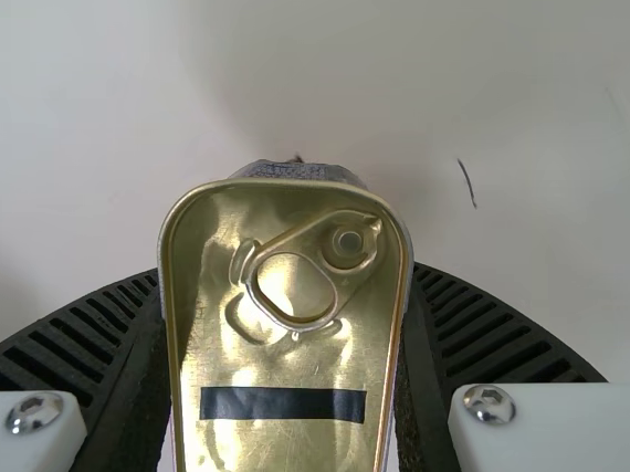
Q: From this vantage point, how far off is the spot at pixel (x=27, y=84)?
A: 6.9 inches.
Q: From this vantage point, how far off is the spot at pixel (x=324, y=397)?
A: 3.9 inches.
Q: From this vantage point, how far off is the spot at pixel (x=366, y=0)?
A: 6.7 inches.
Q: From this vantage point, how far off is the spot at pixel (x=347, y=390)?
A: 3.9 inches.
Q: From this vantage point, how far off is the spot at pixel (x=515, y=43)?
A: 6.8 inches.
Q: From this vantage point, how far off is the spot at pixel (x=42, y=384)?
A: 2.8 inches.
